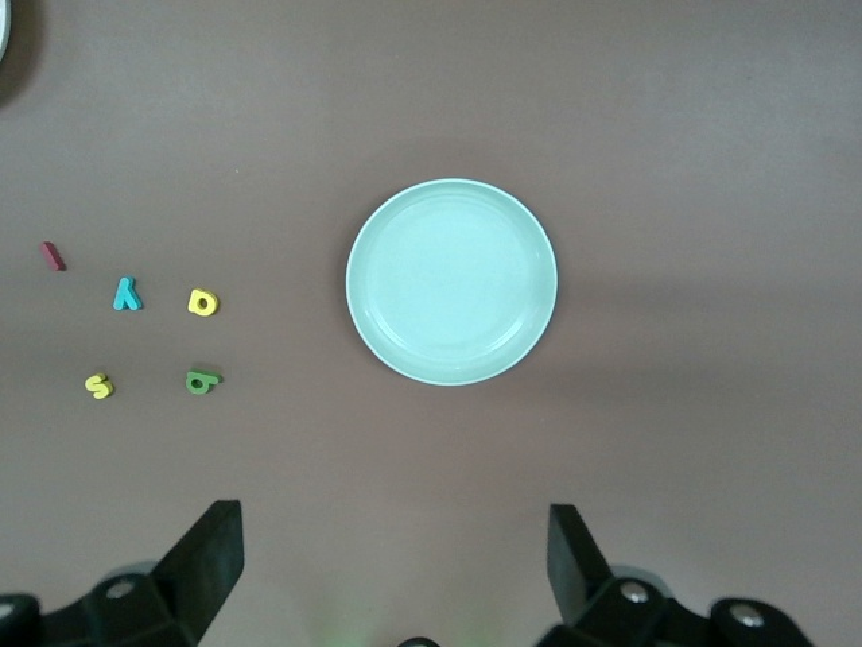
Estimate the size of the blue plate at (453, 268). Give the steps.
Physical span: about 19.9 cm
Edge pixels: (346, 282), (556, 282)
Apparent span = 556 - 346 = 210 px
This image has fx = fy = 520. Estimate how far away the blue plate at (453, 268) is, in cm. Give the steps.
Depth = focal length * physical span / apparent span = 520 * 19.9 / 210 = 49.3 cm
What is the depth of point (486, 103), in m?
0.47
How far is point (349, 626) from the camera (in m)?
0.64
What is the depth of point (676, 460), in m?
0.58
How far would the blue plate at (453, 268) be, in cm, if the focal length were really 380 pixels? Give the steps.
Depth = focal length * physical span / apparent span = 380 * 19.9 / 210 = 36.0 cm
